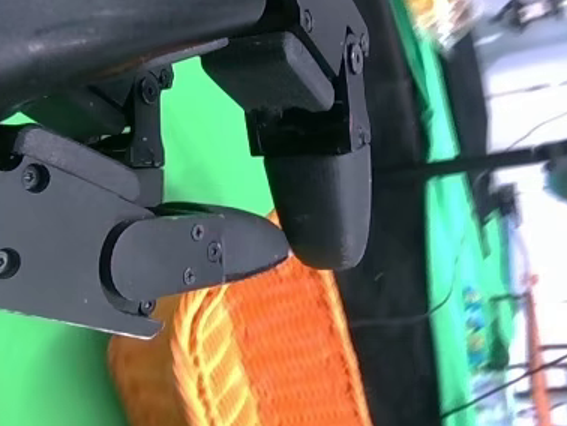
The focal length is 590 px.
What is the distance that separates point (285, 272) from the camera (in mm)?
452

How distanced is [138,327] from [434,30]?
85.8cm

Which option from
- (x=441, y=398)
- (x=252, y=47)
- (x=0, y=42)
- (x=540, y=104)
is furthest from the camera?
(x=540, y=104)

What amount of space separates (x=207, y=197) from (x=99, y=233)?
38.2 centimetres

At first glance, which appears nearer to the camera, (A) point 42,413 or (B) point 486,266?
(A) point 42,413

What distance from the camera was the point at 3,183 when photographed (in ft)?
0.26

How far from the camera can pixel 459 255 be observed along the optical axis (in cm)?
101.0

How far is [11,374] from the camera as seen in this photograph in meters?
0.30

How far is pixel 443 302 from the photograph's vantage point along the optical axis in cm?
94.3

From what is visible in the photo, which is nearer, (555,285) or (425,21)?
(425,21)

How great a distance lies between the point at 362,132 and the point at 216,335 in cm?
33.6

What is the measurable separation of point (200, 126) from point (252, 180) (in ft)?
0.30

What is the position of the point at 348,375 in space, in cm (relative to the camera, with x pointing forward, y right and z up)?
(47.9, 5.2, -13.0)

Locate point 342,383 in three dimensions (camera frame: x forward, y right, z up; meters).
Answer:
(0.481, 0.048, -0.137)

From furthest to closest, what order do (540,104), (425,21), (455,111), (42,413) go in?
(540,104), (455,111), (425,21), (42,413)

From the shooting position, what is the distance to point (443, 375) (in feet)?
3.19

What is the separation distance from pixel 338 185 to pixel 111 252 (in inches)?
2.44

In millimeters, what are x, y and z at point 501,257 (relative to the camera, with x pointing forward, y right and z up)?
(1537, 567, -114)

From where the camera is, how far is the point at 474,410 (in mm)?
1013

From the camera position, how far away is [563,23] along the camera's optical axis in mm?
1484

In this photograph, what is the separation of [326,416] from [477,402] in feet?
2.07

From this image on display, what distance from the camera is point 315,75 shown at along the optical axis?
0.12 meters

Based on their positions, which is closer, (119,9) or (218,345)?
(119,9)
